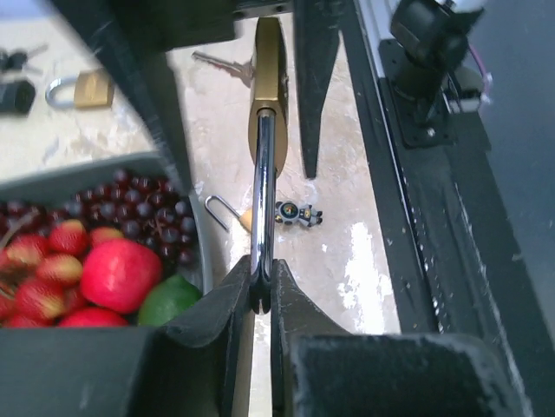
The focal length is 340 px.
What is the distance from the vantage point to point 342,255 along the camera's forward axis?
400mm

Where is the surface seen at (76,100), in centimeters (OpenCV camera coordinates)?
(-30.5, -16.4, 49.4)

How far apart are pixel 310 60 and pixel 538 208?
1.343ft

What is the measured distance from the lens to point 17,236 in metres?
0.371

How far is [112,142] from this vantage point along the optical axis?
0.479 m

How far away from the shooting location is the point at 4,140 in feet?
1.601

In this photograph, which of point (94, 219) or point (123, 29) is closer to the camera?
point (123, 29)

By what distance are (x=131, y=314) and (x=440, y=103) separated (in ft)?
1.559

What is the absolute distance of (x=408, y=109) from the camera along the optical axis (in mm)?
470

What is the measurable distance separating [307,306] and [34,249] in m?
0.363

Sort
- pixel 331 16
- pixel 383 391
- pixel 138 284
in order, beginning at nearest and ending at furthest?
pixel 383 391
pixel 331 16
pixel 138 284

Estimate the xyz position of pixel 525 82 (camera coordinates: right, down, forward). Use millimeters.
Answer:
(350, -186, 482)

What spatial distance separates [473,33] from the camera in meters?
0.528

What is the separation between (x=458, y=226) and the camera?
1.323 ft

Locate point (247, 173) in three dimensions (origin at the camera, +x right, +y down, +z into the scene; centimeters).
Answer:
(-4.7, -5.0, 45.0)

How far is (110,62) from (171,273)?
29.8 cm

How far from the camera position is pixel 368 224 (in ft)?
1.360

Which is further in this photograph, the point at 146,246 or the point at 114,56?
the point at 146,246

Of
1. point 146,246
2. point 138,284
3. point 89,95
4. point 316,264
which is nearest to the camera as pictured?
point 138,284

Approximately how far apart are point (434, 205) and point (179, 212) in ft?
1.003

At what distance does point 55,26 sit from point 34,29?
0.122ft

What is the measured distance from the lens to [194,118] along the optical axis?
0.490 metres

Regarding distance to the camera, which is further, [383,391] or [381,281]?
[381,281]
